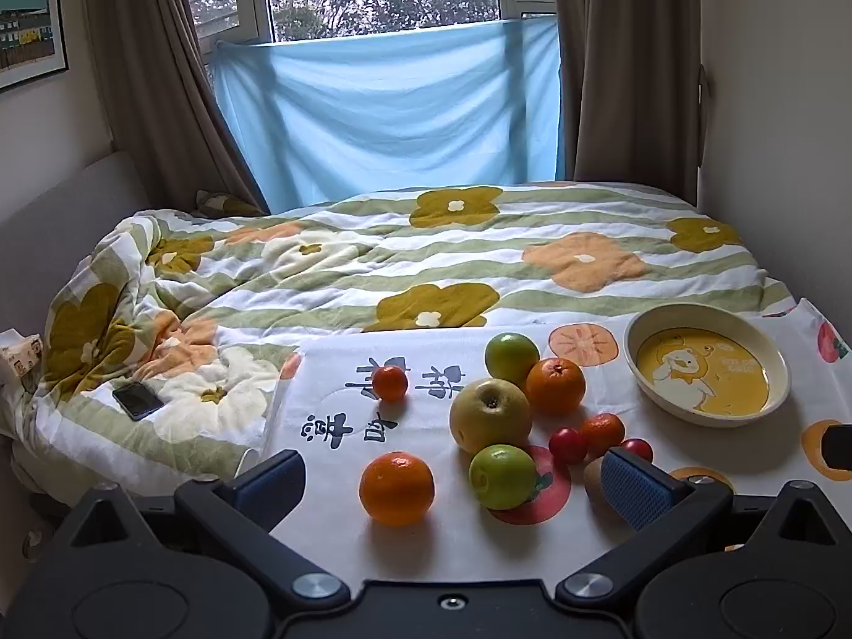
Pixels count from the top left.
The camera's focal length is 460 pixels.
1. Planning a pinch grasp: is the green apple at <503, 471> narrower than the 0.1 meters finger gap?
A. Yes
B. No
A. Yes
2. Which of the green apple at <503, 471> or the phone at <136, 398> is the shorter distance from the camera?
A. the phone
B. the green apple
B. the green apple
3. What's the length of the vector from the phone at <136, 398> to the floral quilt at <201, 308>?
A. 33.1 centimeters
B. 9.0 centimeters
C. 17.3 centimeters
A. 33.1 centimeters
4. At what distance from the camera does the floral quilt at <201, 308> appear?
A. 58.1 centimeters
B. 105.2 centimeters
B. 105.2 centimeters
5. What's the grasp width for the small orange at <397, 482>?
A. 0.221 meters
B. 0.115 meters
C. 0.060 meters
C. 0.060 meters
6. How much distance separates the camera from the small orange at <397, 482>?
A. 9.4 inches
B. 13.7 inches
B. 13.7 inches
